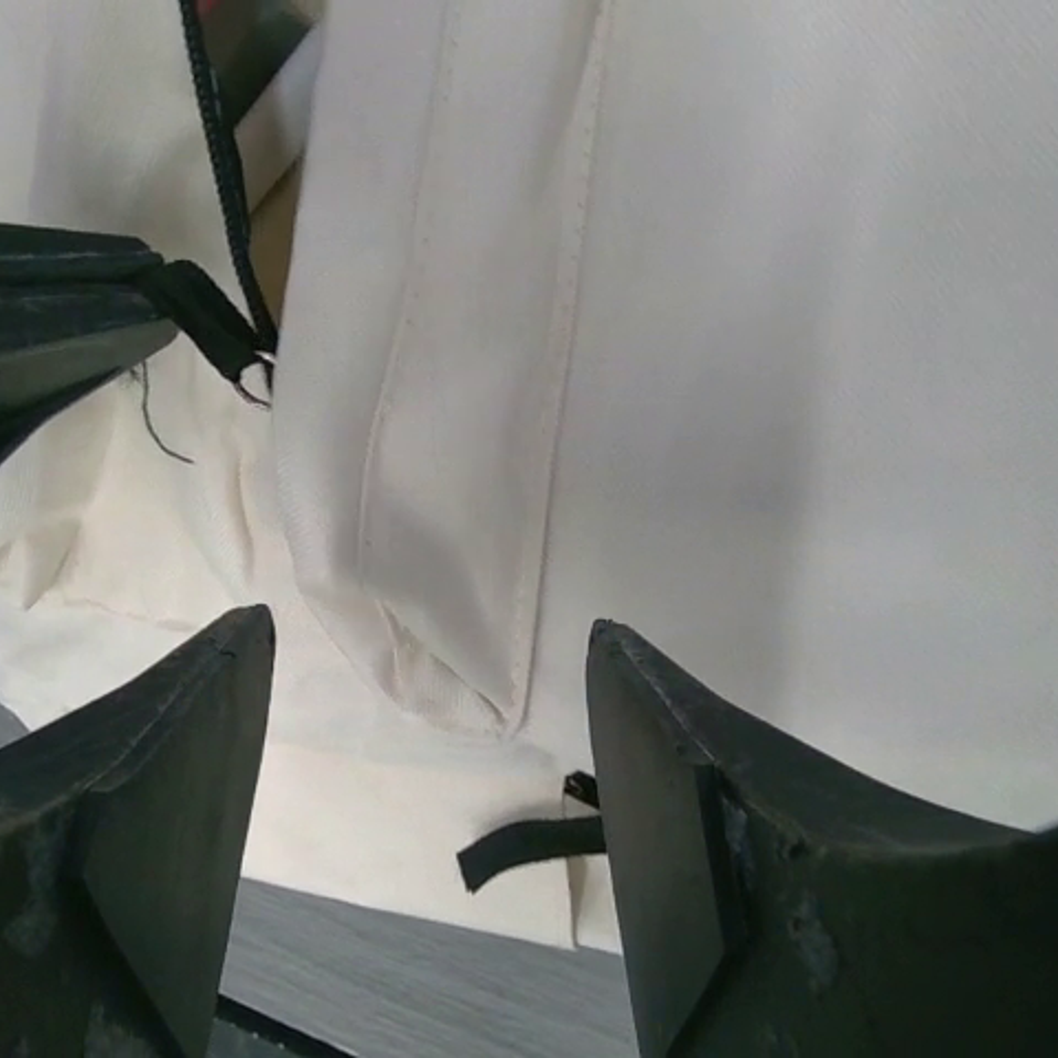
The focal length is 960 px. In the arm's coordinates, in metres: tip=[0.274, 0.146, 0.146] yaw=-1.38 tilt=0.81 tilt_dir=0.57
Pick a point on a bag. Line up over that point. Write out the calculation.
Bag: at (450, 486)
Going straight down, the gripper lands at: (500, 592)
Error right in the image ≈ -0.008 m
Error up in the image ≈ 0.021 m
Image right, in the arm's axes = (cos(yaw), sin(yaw)) = (cos(-1.38), sin(-1.38)) = (0.190, -0.982)
Image up, in the arm's axes = (-sin(yaw), cos(yaw)) = (0.982, 0.190)
Move = error right × image right + error up × image up = -0.008 × (0.190, -0.982) + 0.021 × (0.982, 0.190) = (0.019, 0.012) m
New position = tip + move = (0.274, 0.146) + (0.019, 0.012) = (0.293, 0.158) m
Distance to move = √(0.019² + 0.012²) = 0.022 m
Already lined up (within 0.02 m)? 0.022 ≥ 0.02, so no
